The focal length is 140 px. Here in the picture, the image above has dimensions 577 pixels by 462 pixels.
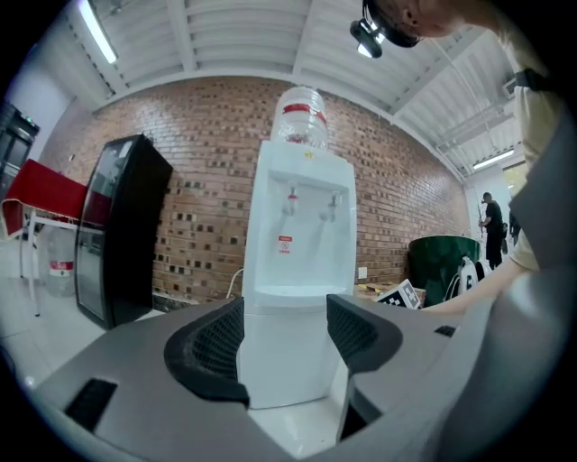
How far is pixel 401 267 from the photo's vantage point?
3.659ft

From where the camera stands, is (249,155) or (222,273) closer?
(222,273)

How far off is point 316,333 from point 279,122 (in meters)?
0.748

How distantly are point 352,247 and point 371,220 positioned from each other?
93.3 centimetres

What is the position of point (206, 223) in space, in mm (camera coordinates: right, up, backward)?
(-546, 44, -824)

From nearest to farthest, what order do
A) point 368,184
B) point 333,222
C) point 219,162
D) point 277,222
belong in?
point 277,222, point 333,222, point 219,162, point 368,184

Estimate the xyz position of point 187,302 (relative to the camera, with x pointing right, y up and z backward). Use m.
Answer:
(-0.672, -0.486, -0.718)

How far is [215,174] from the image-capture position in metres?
0.870

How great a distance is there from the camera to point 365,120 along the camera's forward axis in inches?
50.34

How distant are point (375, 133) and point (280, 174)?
1.783m

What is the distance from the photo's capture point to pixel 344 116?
1.203 meters

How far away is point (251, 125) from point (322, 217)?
111.6 centimetres

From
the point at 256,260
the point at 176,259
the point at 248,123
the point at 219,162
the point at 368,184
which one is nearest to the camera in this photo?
the point at 256,260

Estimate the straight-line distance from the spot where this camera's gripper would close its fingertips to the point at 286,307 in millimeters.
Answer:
225

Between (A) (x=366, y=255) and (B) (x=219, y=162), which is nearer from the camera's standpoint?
(B) (x=219, y=162)

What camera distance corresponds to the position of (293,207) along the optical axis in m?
0.316

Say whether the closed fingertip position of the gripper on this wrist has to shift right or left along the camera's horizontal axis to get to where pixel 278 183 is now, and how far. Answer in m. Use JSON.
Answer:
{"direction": "left", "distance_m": 0.033}

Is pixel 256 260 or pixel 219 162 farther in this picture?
pixel 219 162

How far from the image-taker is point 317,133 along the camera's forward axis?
1.451ft

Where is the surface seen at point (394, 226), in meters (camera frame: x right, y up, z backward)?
(1.054, 0.030, -1.144)

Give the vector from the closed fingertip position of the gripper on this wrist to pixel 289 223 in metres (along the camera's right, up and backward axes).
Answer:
(-0.003, 0.070, -0.234)

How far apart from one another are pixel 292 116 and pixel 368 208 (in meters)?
0.991

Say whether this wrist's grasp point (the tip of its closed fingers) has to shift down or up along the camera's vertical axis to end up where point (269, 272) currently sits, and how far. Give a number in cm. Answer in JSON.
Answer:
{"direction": "down", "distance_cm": 4.9}

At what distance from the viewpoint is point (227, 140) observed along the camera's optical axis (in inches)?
35.88

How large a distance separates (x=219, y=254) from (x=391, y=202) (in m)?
1.603

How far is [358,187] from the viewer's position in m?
1.098

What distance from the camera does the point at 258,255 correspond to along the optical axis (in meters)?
0.295
